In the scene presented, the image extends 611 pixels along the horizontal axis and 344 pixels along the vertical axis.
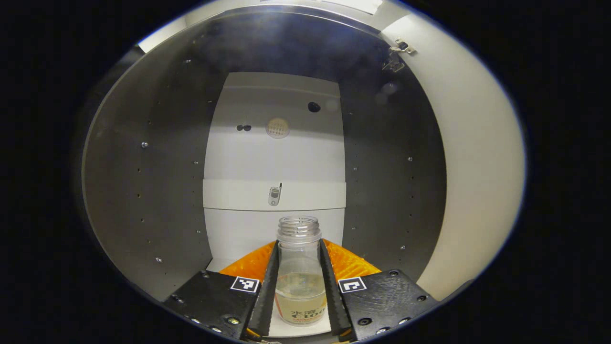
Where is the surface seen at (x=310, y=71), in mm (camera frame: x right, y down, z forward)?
(21, -360, 385)

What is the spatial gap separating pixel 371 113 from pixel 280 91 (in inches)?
10.55

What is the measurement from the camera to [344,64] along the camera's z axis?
1.053ft

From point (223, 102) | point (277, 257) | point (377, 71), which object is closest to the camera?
point (277, 257)

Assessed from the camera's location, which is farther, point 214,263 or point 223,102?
point 223,102

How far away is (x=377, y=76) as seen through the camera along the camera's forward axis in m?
0.233

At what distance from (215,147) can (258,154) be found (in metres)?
0.114

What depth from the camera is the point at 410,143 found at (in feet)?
0.610

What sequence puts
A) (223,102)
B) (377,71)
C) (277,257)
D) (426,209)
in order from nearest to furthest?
(277,257)
(426,209)
(377,71)
(223,102)

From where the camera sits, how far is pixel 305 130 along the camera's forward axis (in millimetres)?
387

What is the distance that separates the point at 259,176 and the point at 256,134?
11.8 cm

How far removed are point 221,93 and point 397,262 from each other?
1.978 feet

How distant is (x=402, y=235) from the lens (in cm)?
18.5

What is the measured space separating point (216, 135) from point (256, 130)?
0.103m

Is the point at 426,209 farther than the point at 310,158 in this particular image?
No

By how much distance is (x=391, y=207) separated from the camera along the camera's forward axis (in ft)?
0.725

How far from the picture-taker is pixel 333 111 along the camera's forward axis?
0.415m

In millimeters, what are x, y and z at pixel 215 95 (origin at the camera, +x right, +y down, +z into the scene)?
(-234, -233, 309)

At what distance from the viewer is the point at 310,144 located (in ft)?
1.262

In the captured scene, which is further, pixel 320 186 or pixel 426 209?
pixel 320 186

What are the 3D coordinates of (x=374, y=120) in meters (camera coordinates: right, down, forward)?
(0.144, -0.119, 0.269)

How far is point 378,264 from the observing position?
0.219 m

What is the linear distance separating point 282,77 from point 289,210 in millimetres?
448
